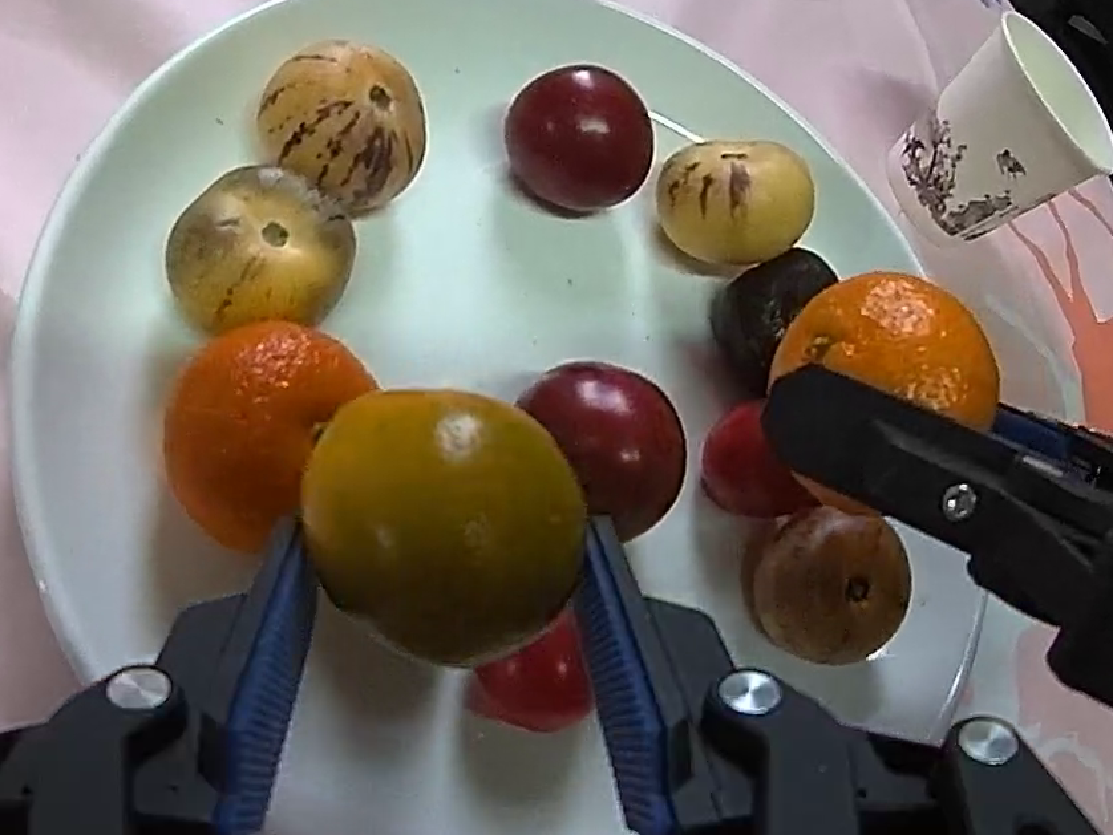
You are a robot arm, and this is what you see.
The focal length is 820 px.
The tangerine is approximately 3.9 cm in width.
